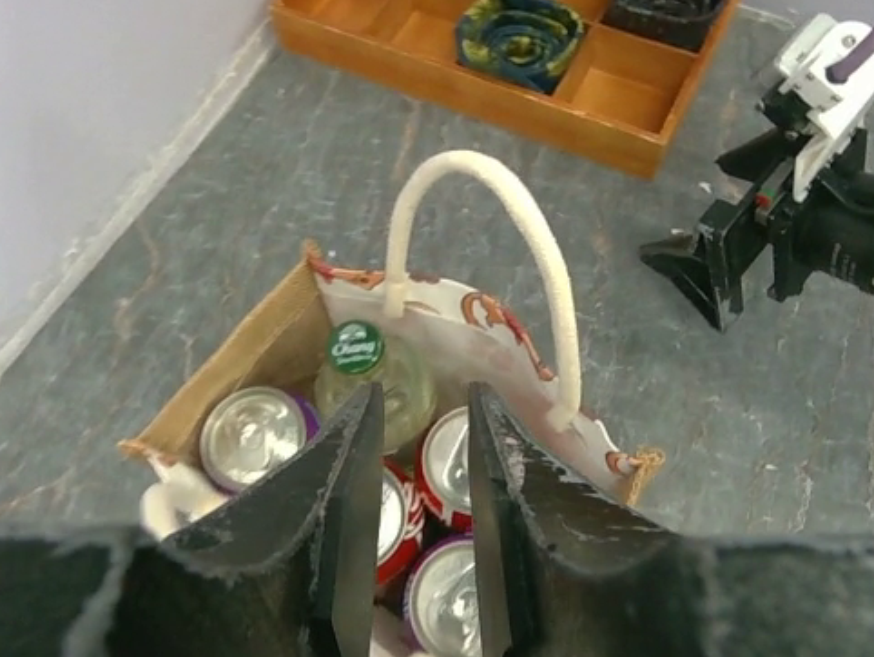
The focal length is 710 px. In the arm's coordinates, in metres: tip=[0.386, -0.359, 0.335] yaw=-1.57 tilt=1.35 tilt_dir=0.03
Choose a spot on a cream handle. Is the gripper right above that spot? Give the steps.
Cream handle: at (472, 164)
Where the gripper would land: (481, 567)
Gap right in the picture: about 0.011 m
Gap up in the picture: about 0.113 m
Picture right, in the arm's axes = (cos(yaw), sin(yaw)) = (cos(-1.57), sin(-1.57)) = (0.001, -1.000)
Picture up, in the arm's axes = (-sin(yaw), cos(yaw)) = (1.000, 0.001)
Move = gap right * picture right + gap up * picture up = 0.011 * (0.001, -1.000) + 0.113 * (1.000, 0.001) = (0.113, -0.011) m
New position = tip + move = (0.386, -0.359) + (0.113, -0.011) = (0.499, -0.370) m
Distance to move = sqrt(0.113^2 + (-0.011)^2) = 0.114 m
Lined up (within 0.02 m)? 0.114 >= 0.02, so no
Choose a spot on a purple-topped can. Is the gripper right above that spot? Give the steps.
Purple-topped can: at (441, 601)
Where the gripper would land: (481, 567)
Gap right in the picture: about -0.014 m
Gap up in the picture: about -0.027 m
Picture right, in the arm's axes = (cos(yaw), sin(yaw)) = (cos(-1.57), sin(-1.57)) = (0.001, -1.000)
Picture up, in the arm's axes = (-sin(yaw), cos(yaw)) = (1.000, 0.001)
Move = gap right * picture right + gap up * picture up = -0.014 * (0.001, -1.000) + (-0.027) * (1.000, 0.001) = (-0.027, 0.014) m
New position = tip + move = (0.386, -0.359) + (-0.027, 0.014) = (0.359, -0.345) m
Distance to move = sqrt((-0.027)^2 + 0.014^2) = 0.030 m
Lined up (within 0.02 m)? 0.030 >= 0.02, so no
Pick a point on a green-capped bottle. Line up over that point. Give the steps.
Green-capped bottle: at (363, 354)
Where the gripper would land: (481, 567)
Gap right in the picture: about -0.043 m
Gap up in the picture: about 0.072 m
Picture right, in the arm's axes = (cos(yaw), sin(yaw)) = (cos(-1.57), sin(-1.57)) = (0.001, -1.000)
Picture up, in the arm's axes = (-sin(yaw), cos(yaw)) = (1.000, 0.001)
Move = gap right * picture right + gap up * picture up = -0.043 * (0.001, -1.000) + 0.072 * (1.000, 0.001) = (0.072, 0.043) m
New position = tip + move = (0.386, -0.359) + (0.072, 0.043) = (0.458, -0.316) m
Distance to move = sqrt(0.072^2 + 0.043^2) = 0.084 m
Lined up before moving (within 0.02 m)? 0.084 >= 0.02, so no
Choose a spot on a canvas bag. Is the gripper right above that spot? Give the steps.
Canvas bag: at (465, 329)
Where the gripper would land: (481, 567)
Gap right in the picture: about 0.001 m
Gap up in the picture: about 0.101 m
Picture right, in the arm's axes = (cos(yaw), sin(yaw)) = (cos(-1.57), sin(-1.57)) = (0.001, -1.000)
Picture up, in the arm's axes = (-sin(yaw), cos(yaw)) = (1.000, 0.001)
Move = gap right * picture right + gap up * picture up = 0.001 * (0.001, -1.000) + 0.101 * (1.000, 0.001) = (0.101, -0.001) m
New position = tip + move = (0.386, -0.359) + (0.101, -0.001) = (0.487, -0.360) m
Distance to move = sqrt(0.101^2 + (-0.001)^2) = 0.101 m
Lined up (within 0.02 m)? 0.101 >= 0.02, so no
